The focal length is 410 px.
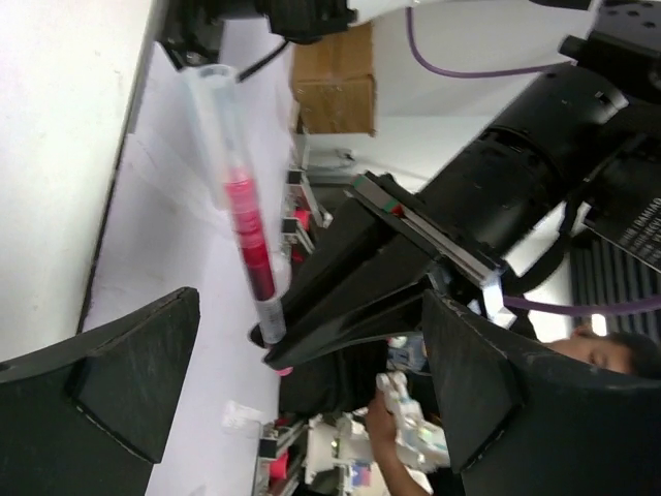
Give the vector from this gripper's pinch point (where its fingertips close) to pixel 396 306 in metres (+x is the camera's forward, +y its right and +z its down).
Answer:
(0.021, 0.036, 0.006)

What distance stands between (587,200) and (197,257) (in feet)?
1.16

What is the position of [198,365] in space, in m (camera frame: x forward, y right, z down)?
(0.443, -0.136, 0.124)

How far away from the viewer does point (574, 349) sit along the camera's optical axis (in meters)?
0.88

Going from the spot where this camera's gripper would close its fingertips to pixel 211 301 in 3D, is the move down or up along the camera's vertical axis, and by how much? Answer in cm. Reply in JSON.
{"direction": "down", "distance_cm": 4.0}

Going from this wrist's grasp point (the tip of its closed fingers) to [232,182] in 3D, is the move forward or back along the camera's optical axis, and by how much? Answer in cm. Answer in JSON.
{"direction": "back", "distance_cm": 3.5}

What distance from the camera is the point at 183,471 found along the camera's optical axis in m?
0.41

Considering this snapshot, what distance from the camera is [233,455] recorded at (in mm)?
559

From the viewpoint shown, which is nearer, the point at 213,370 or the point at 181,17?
the point at 181,17

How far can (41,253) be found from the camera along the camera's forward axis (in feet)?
0.76

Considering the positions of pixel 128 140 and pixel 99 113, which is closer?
pixel 99 113

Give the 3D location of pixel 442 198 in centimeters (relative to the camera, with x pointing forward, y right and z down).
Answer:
(19.5, 5.8, -2.6)

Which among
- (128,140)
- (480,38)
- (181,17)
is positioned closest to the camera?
(128,140)

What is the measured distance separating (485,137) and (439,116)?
3.823 ft

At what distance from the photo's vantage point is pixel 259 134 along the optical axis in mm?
638

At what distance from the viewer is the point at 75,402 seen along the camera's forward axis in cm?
7.7

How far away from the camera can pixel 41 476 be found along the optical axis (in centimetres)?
7.2

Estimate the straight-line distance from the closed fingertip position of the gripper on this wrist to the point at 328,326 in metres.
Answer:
0.03

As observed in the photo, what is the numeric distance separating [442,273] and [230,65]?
44.7cm

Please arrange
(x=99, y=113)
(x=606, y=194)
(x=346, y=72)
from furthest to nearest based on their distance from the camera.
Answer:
(x=346, y=72) > (x=99, y=113) > (x=606, y=194)

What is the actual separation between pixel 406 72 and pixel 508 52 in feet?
0.84

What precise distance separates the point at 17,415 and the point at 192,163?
37.9cm

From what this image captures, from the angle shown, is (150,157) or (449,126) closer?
(150,157)

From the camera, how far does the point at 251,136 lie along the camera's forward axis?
59.6cm

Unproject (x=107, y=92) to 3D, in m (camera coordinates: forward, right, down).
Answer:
(0.283, -0.151, -0.112)

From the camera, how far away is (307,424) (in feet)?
2.90

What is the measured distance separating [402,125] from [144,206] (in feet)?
3.81
